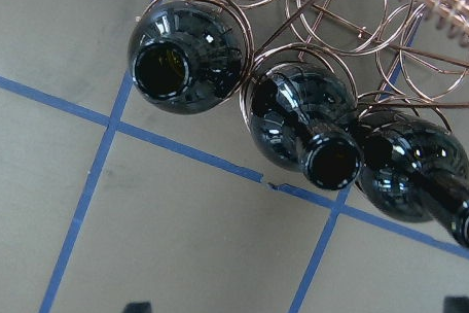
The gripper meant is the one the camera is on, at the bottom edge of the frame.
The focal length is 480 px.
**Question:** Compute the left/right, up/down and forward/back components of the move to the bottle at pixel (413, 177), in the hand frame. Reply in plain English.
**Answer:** Go 3.2 in right, 0.8 in up and 5.3 in forward.

